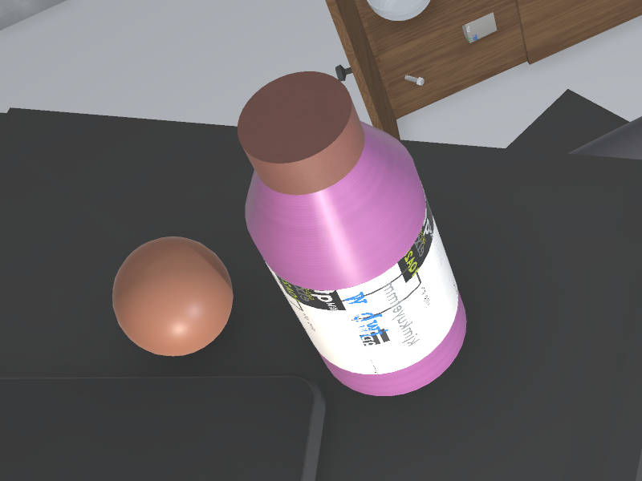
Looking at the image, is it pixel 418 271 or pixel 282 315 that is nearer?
pixel 418 271

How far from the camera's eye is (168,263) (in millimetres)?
350

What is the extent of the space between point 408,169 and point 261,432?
101 mm

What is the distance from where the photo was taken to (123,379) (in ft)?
1.205

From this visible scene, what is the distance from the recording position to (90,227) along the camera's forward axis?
423 millimetres

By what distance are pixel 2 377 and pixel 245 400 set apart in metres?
0.094

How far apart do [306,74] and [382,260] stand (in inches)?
2.07

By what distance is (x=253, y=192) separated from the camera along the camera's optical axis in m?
0.294

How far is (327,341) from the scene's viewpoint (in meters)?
0.324

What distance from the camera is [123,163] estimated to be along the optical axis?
0.437 meters

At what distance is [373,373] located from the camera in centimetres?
33.3

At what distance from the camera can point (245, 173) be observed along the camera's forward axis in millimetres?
416

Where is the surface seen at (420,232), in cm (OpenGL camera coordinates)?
(2.7, 0.2, -29.8)

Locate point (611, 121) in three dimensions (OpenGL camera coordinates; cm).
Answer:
(29.8, 12.2, -112.4)

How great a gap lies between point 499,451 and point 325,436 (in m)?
0.055

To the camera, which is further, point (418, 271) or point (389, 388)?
point (389, 388)
